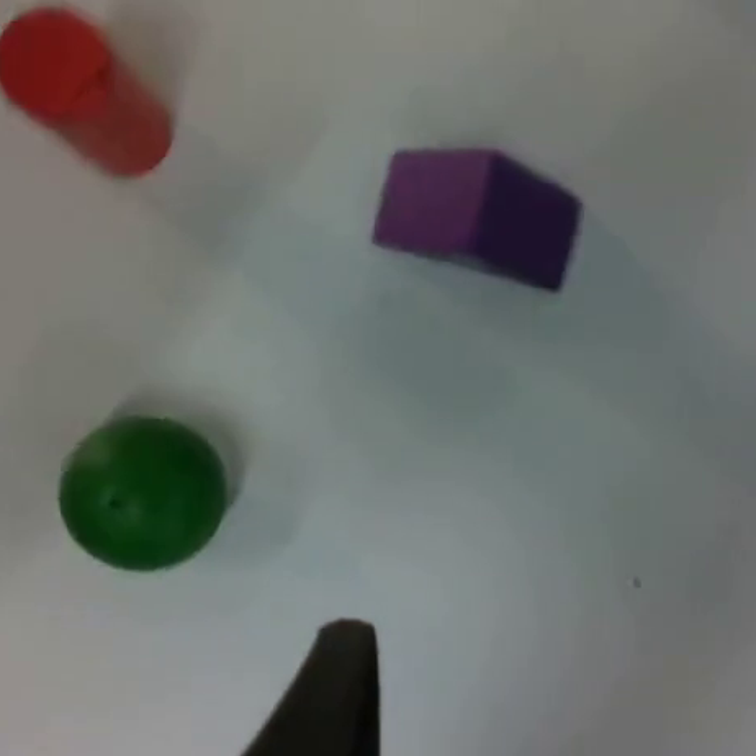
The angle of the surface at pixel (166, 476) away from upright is 57 degrees.
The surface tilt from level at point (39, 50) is 5 degrees.
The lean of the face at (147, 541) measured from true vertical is 58 degrees.
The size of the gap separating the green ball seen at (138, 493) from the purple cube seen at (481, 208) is 76 mm.
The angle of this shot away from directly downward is 5 degrees.
